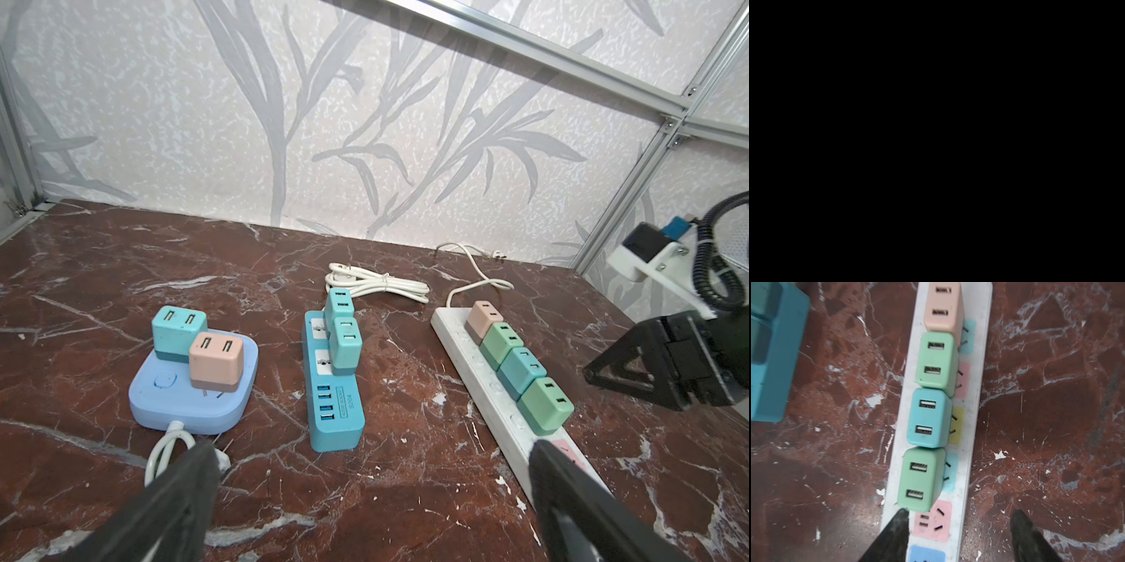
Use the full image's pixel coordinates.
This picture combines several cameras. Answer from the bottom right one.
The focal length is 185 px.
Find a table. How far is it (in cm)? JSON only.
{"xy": [1099, 389], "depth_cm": 19.9}
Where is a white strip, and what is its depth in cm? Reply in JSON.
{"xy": [972, 417], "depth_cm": 17.8}
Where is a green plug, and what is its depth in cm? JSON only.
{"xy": [922, 478], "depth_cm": 13.2}
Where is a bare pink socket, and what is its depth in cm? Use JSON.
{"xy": [933, 521], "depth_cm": 17.3}
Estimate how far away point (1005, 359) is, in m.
0.211
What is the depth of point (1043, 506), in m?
0.194
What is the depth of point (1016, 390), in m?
0.207
